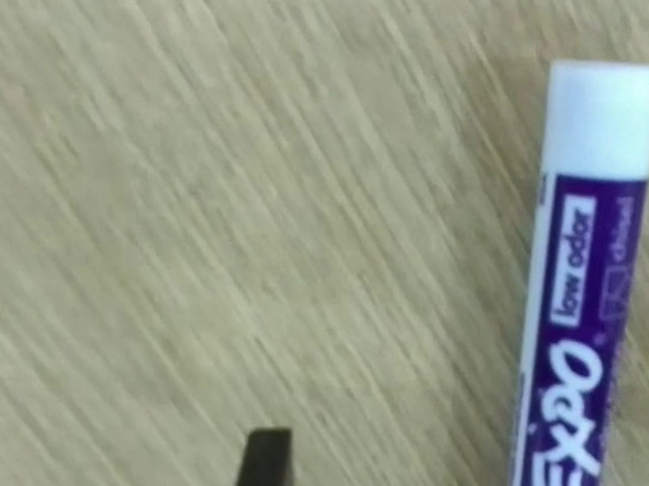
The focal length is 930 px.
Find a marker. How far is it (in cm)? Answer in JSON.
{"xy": [579, 331], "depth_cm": 16.7}
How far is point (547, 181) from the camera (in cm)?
16.4
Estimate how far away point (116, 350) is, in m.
0.18
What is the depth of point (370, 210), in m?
0.18
